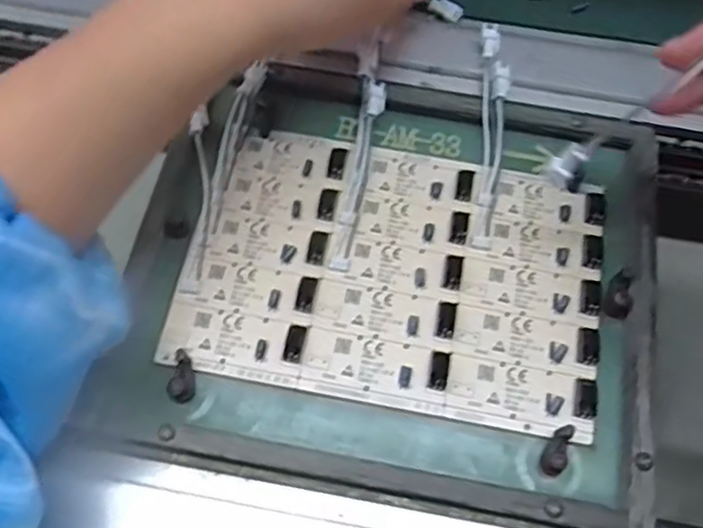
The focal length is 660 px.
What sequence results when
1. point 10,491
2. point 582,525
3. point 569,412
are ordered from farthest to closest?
point 569,412 > point 582,525 > point 10,491

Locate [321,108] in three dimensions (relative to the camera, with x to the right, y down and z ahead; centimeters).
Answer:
(-1.6, -8.2, 35.0)

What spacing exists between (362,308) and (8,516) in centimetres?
15.9

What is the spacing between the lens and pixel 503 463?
0.918 feet

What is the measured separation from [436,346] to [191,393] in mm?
110

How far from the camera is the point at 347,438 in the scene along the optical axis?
0.284m

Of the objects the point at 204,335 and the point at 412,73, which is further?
the point at 412,73

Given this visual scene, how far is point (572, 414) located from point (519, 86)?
0.567 ft

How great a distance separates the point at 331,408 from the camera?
28.8 cm

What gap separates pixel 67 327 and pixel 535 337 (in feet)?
0.644

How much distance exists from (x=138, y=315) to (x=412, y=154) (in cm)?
15.6

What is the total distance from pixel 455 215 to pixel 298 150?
8.7 cm

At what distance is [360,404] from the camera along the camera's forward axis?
29.0 cm

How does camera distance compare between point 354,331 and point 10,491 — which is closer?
point 10,491

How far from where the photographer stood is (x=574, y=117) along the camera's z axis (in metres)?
0.341

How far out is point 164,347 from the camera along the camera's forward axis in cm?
29.8

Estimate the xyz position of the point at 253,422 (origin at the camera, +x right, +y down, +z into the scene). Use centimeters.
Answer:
(-4.2, 6.8, 28.6)

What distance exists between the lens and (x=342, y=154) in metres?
0.337

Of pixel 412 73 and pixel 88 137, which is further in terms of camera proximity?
pixel 412 73

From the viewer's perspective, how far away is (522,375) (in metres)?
0.295

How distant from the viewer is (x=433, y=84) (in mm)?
354

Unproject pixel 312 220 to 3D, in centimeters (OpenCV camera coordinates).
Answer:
(-1.9, -2.1, 32.2)

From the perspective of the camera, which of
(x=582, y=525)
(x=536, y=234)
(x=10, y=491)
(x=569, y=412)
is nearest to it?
(x=10, y=491)
